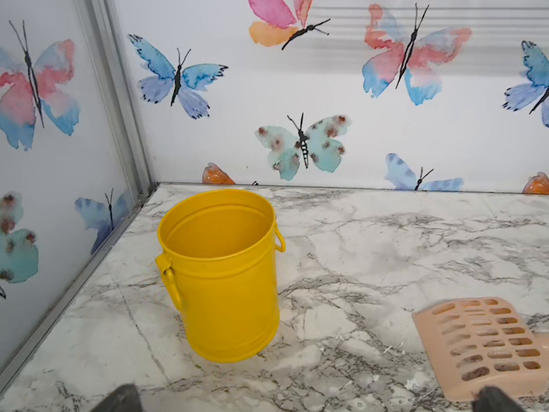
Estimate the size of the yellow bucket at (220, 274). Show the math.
Actual size ≈ 14.6 cm
Edges: (200, 193), (255, 354)
Apparent size = √((255 − 200)² + (354 − 193)²) = 170 px
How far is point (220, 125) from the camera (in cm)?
54.2
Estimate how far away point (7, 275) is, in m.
0.362
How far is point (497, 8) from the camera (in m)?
0.448
